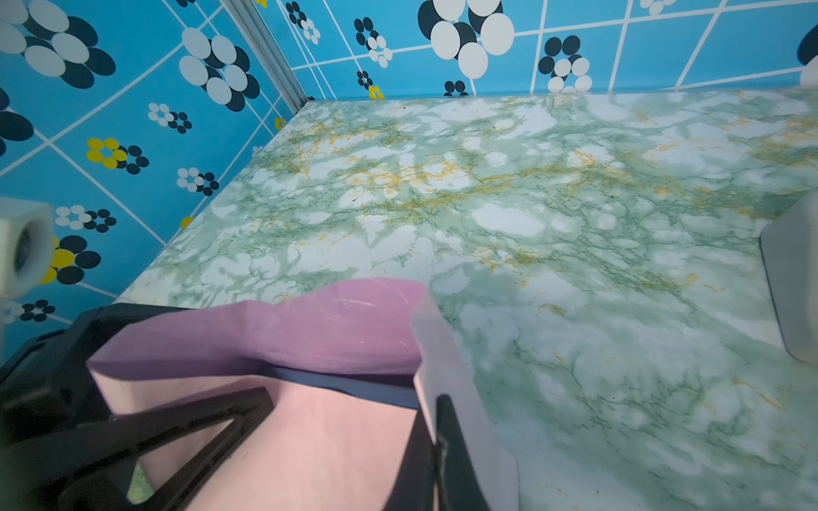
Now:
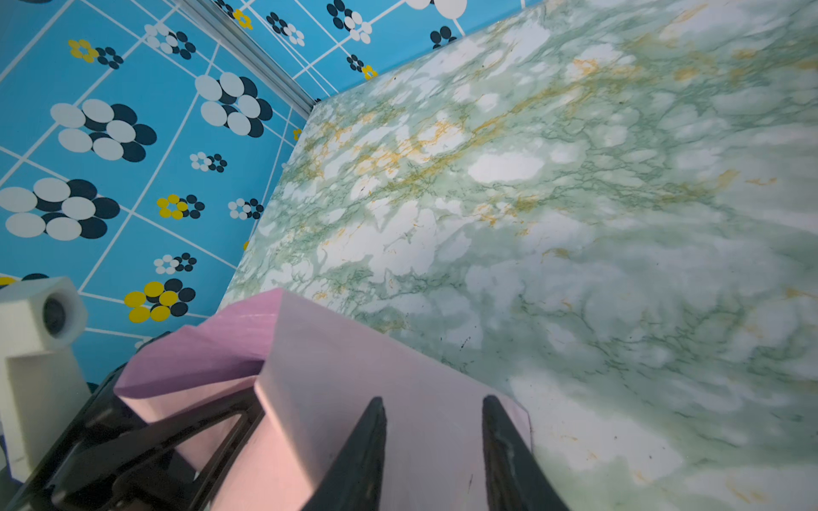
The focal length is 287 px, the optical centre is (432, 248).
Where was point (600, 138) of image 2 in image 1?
[594, 220]
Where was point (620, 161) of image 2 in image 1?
[610, 243]
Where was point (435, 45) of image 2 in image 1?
[446, 93]
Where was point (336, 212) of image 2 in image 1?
[319, 214]
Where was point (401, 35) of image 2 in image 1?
[418, 73]
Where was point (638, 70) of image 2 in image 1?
[626, 175]
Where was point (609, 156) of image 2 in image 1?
[601, 237]
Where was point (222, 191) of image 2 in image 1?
[176, 154]
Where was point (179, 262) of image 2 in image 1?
[92, 218]
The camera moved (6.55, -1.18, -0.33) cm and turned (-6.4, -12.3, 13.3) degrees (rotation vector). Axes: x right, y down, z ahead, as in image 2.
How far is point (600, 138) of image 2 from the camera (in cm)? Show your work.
Same point in image 1: (594, 220)
Lens distortion: small
Without the rotation = (594, 220) rotated by (6.4, 12.3, -13.3) degrees = (676, 128)
Parallax in x = 676 - 600 = 76 px
Pixels from centre = 676 - 432 = 244 px
Depth = (focal length × move right - pixels from centre × move ahead) / parallax = (287 × 6.55 - 244 × (-0.33)) / 76 = (1879.85 - (-80.52)) / 76 = 1960.37 / 76 = 25.8 cm
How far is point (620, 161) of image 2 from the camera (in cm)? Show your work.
Same point in image 1: (610, 243)
Lens distortion: small
Without the rotation = (610, 243) rotated by (6.4, 12.3, -13.3) degrees = (703, 150)
Parallax in x = 703 - 620 = 83 px
Pixels from centre = 703 - 432 = 271 px
Depth = (focal length × move right - pixels from centre × move ahead) / parallax = (287 × 6.55 - 271 × (-0.33)) / 83 = (1879.85 - (-89.43)) / 83 = 1969.28 / 83 = 23.7 cm
